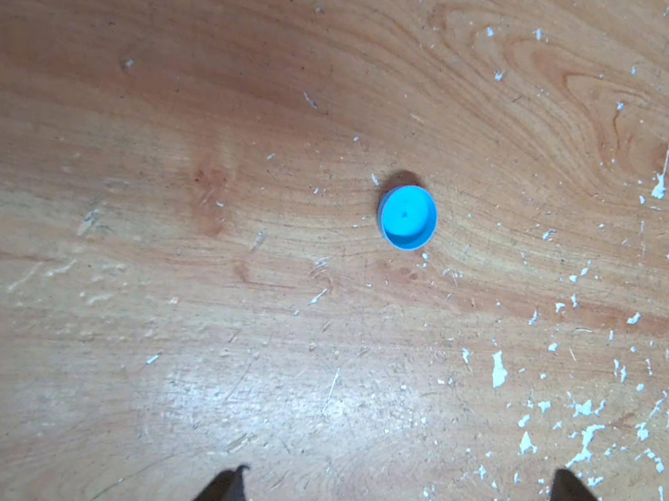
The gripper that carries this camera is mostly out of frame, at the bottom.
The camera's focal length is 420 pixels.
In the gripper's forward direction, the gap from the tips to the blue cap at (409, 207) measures 11.3 centimeters.
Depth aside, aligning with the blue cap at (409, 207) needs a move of 0.7 centimeters to the right and 2.1 centimeters up.
